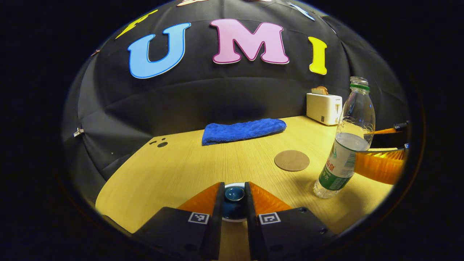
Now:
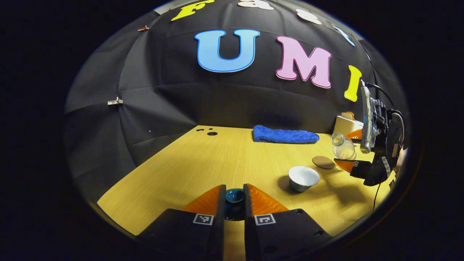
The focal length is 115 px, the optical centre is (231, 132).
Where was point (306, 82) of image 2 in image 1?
[255, 62]
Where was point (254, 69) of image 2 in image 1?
[188, 62]
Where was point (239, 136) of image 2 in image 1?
[188, 142]
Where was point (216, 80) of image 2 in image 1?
[151, 86]
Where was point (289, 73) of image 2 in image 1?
[230, 56]
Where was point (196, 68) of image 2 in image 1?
[131, 79]
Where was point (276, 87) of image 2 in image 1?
[218, 76]
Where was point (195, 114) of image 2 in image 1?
[147, 126]
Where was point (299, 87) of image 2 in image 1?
[248, 69]
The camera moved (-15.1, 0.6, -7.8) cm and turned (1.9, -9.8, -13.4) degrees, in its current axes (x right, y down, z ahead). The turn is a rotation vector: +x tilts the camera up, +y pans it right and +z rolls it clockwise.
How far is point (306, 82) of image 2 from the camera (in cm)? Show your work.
In image 1: (255, 62)
Lens distortion: too large to triangulate
Estimated depth ~ 47.3 cm
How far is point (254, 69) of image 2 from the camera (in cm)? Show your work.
In image 1: (188, 62)
Lens distortion: too large to triangulate
Estimated depth ~ 48.4 cm
